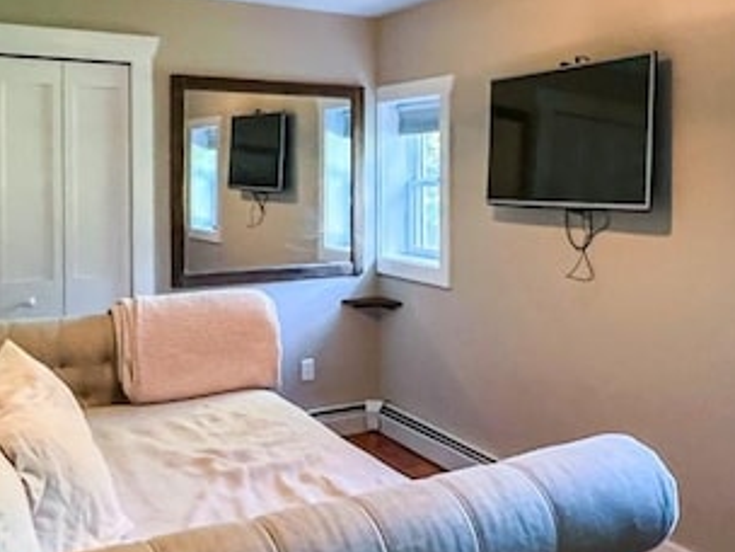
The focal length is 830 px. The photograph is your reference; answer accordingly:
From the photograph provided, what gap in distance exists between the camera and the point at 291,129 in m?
4.62

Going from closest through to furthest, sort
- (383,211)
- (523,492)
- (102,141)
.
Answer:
(523,492) → (102,141) → (383,211)

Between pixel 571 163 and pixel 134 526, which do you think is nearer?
pixel 134 526

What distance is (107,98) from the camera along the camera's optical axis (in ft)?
13.5

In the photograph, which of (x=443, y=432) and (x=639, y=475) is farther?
(x=443, y=432)

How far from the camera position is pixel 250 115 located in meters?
4.48

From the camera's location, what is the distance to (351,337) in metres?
4.85

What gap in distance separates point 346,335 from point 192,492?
259 centimetres

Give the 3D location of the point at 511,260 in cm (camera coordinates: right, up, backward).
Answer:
(68, 7, -383)

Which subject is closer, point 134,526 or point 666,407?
point 134,526

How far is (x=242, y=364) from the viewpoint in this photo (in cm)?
323

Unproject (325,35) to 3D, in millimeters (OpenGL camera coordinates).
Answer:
(-229, 1345, -4650)

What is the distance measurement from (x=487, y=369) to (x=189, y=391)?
1.55 meters

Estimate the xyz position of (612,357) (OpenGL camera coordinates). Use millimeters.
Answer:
(987, -324, -3276)

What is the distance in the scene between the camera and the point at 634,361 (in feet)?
10.4

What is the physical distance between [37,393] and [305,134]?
2.77 metres

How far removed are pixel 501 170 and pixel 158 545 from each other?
2.85 meters

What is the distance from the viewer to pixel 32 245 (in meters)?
4.00

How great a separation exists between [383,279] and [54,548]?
10.6 feet

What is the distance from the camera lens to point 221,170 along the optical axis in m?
4.43

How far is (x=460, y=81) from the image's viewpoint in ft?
13.5

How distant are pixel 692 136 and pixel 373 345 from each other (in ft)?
8.16

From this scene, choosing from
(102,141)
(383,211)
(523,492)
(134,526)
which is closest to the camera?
(523,492)
